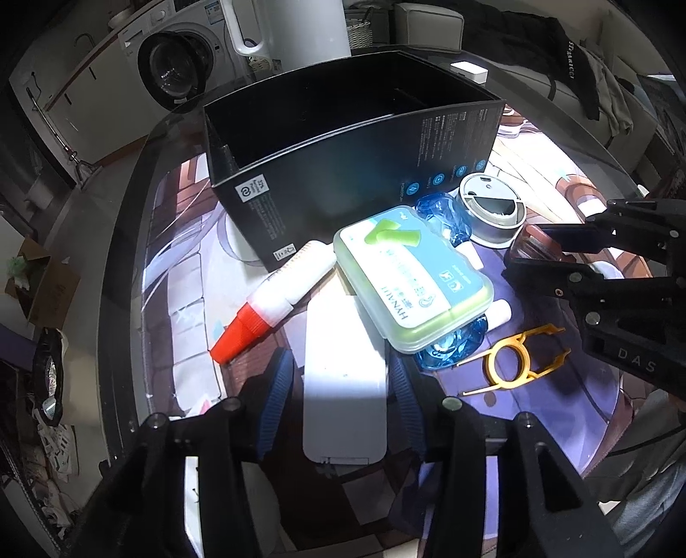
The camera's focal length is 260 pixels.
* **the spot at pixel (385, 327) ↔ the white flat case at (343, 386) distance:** 3.9 centimeters
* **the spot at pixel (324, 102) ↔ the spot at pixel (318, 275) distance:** 15.1 centimeters
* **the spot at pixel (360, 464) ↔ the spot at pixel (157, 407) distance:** 12.8 centimeters
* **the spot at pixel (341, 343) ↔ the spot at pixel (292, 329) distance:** 2.9 centimeters
